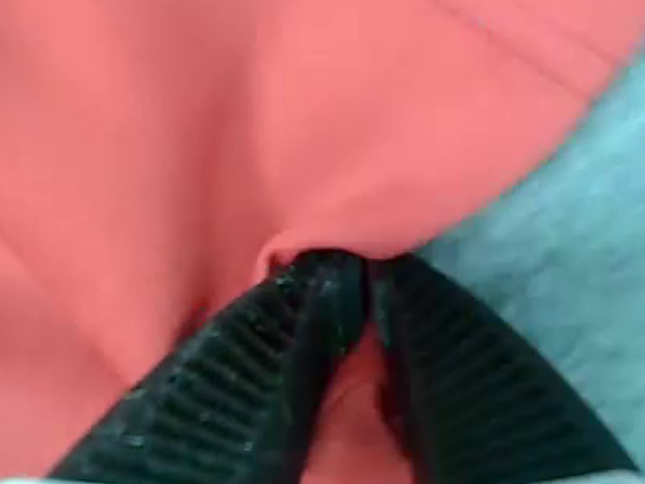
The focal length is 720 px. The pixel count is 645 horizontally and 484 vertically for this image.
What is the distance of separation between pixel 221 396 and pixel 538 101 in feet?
0.208

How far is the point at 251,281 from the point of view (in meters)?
0.131

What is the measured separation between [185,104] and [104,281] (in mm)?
36

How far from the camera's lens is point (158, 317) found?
5.27 inches

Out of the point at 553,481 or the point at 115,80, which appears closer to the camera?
the point at 553,481

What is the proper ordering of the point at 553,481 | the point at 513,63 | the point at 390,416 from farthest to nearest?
the point at 390,416
the point at 513,63
the point at 553,481

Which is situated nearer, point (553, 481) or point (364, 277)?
point (553, 481)

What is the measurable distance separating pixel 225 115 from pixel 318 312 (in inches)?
1.41

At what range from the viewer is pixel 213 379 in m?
0.101

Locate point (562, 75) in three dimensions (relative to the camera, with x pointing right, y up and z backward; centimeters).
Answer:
(3.7, 2.5, -10.7)

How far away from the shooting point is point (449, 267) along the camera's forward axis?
0.403 feet

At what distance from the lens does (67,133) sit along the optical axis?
12.3 centimetres

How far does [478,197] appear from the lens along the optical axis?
0.115m

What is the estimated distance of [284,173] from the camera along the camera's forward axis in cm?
12.2

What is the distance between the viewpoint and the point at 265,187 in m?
0.124

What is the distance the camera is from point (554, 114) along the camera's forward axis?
109mm

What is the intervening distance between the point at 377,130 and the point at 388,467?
6.5cm

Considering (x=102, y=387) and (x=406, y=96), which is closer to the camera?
(x=406, y=96)

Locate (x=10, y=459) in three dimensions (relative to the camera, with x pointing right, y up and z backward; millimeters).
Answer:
(-60, -41, -148)

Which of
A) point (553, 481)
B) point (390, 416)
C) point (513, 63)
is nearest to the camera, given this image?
point (553, 481)

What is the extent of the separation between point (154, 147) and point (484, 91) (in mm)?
55

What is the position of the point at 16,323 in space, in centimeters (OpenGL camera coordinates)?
(-5.7, -1.5, -14.2)

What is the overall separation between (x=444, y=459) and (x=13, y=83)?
8.9cm
